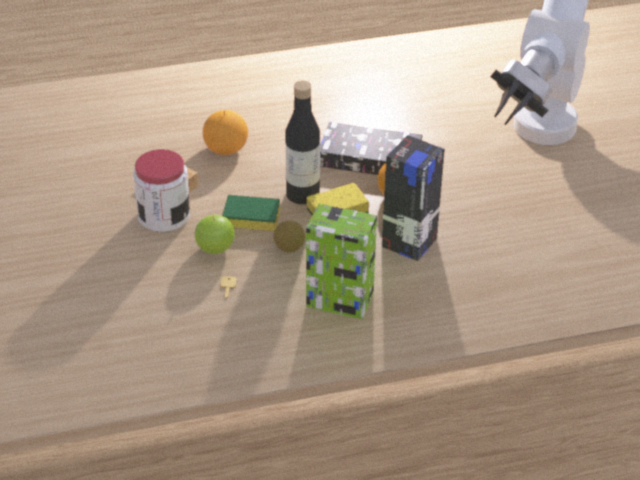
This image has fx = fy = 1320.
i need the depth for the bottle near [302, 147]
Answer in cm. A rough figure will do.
222 centimetres
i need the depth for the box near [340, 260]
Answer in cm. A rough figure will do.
202 centimetres
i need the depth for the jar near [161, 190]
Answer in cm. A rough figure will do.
218 centimetres
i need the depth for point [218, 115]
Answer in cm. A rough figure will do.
238 centimetres
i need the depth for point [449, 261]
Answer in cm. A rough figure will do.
220 centimetres
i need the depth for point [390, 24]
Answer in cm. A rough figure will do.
421 centimetres
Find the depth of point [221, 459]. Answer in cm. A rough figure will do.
286 centimetres
